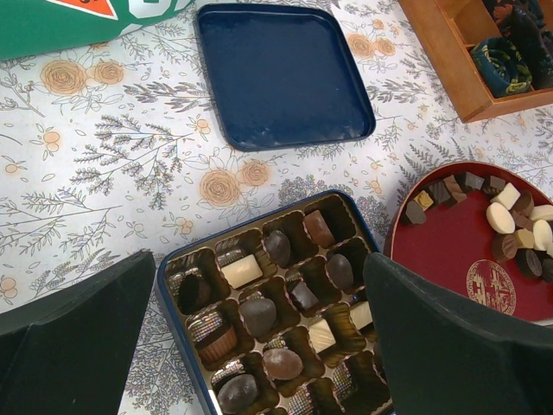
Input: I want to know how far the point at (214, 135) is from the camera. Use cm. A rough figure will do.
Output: The point at (214, 135) sits 38 centimeters from the camera.
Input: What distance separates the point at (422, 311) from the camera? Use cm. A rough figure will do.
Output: In this image, the depth of the point at (422, 311) is roughly 10 centimeters.
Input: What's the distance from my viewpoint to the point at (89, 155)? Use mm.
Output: In camera coordinates, the point at (89, 155) has a depth of 329 millimeters.
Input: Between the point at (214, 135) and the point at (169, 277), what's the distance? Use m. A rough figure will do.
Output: The estimated distance from the point at (169, 277) to the point at (214, 135) is 0.15 meters.
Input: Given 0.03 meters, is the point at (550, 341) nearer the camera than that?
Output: no
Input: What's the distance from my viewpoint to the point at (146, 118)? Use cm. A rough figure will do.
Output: Relative to the camera, the point at (146, 118) sits at a depth of 36 centimeters.
